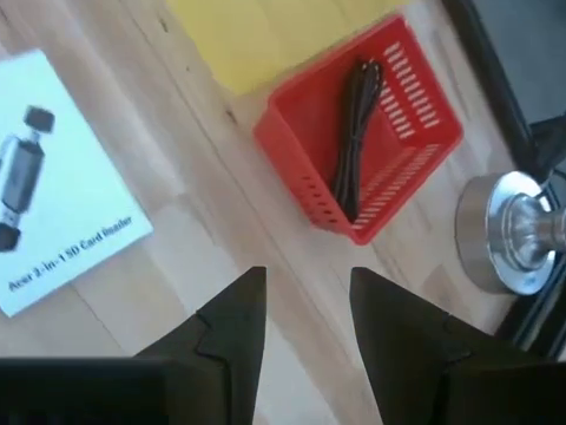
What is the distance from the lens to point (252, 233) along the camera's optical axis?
276mm

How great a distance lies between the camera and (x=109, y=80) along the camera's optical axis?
23.6 cm

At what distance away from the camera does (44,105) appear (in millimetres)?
201

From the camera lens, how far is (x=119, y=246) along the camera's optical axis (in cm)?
21.3

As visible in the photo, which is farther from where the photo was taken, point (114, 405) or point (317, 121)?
point (317, 121)

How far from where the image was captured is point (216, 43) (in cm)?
27.6

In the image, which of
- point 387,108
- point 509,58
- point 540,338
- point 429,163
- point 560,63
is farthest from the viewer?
point 560,63

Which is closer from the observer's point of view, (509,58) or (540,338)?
(540,338)

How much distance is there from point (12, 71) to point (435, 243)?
0.356 meters

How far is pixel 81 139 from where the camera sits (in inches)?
8.20

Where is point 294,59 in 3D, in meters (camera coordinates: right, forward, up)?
(0.009, 0.309, 0.123)

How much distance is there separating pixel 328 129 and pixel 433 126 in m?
0.093

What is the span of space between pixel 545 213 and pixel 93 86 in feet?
1.338

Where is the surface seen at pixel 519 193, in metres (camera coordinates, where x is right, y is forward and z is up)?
(0.240, 0.393, 0.020)

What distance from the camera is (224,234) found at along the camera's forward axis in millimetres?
265

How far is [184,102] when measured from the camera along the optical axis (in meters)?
0.260

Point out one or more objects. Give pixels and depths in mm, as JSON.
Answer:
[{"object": "box", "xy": [19, 177], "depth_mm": 191}]

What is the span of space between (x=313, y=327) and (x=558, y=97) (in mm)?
2706
